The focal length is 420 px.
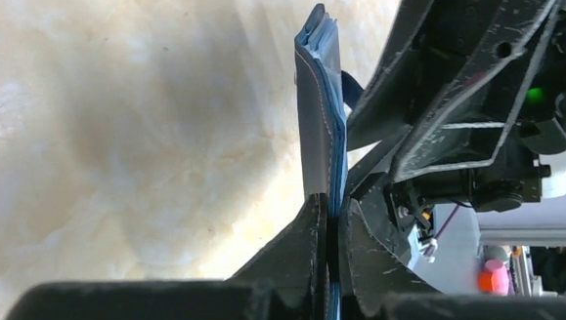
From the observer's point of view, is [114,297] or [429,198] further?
[429,198]

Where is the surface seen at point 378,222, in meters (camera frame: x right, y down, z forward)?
(0.100, 0.065, 0.431)

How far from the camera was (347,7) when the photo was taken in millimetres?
416

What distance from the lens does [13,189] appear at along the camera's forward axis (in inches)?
6.66

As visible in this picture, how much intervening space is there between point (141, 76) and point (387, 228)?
1.023 feet

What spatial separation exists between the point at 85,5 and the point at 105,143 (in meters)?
0.062

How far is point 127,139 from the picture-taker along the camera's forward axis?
0.686 ft

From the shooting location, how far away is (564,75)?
0.282 metres

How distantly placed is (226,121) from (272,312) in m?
0.231

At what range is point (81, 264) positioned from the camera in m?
0.187

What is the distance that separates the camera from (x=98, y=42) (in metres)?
0.201

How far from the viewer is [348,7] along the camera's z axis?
41.8 centimetres

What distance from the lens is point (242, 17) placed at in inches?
11.18

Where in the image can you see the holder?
(321, 106)

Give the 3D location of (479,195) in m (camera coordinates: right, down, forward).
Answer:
(0.216, 0.039, 0.443)

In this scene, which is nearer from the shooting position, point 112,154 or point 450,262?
point 112,154

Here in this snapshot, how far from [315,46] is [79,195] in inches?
4.65

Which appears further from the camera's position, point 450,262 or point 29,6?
point 450,262
